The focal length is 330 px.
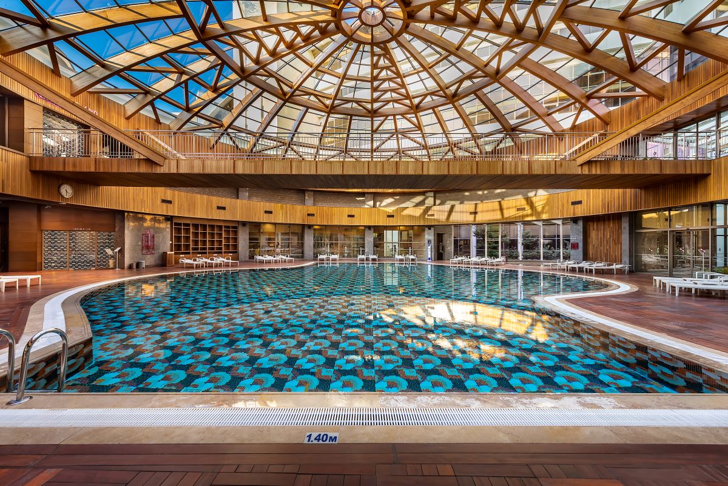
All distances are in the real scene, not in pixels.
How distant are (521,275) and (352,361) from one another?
13.3 m

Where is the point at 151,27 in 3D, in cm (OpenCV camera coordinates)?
(-857, -870, 1321)

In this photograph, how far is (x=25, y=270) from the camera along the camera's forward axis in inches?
550

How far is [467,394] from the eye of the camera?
316 cm

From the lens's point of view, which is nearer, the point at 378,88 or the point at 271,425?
the point at 271,425

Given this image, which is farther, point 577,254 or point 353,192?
point 353,192

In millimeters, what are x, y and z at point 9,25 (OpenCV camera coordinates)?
(-11750, -7197, 10867)

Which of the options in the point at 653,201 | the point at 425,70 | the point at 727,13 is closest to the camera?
the point at 727,13

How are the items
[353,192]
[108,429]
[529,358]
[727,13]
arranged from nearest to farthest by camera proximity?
[108,429], [529,358], [727,13], [353,192]

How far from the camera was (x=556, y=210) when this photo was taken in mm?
19000

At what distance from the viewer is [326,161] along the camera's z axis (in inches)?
475

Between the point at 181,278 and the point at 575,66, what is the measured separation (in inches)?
871

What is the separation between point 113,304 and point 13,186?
7427mm

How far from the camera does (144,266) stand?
18.0 meters

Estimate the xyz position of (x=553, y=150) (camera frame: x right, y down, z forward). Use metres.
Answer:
(10.98, -5.34, 19.00)

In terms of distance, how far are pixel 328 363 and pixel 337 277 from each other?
9832 millimetres

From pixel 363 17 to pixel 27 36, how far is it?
1150 cm

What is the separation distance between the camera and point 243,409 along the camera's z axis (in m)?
2.69

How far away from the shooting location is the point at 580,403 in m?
2.92

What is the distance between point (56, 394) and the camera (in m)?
2.91

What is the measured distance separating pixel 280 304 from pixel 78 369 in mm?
4444

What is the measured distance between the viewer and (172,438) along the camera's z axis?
2.20m

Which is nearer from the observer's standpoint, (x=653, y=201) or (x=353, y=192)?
(x=653, y=201)
